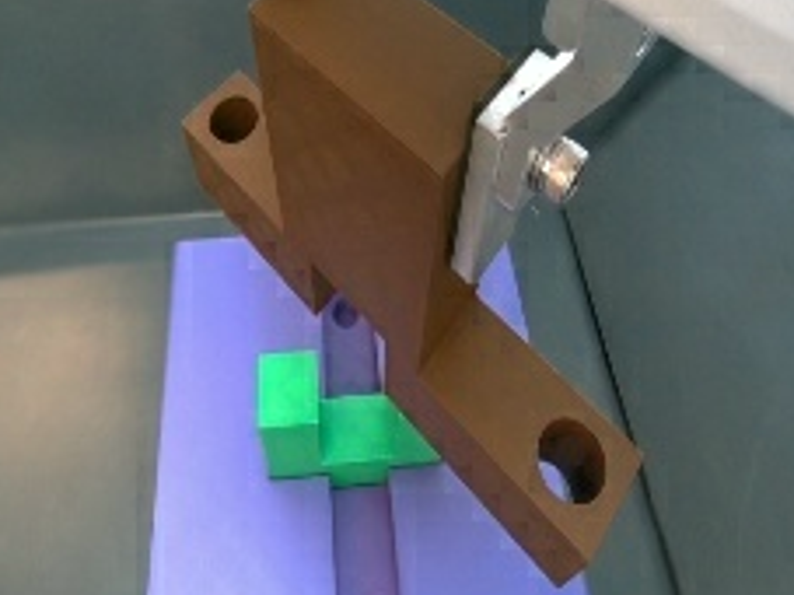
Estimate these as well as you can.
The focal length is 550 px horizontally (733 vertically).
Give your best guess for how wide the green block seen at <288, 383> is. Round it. 3 cm
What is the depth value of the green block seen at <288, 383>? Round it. 27 cm
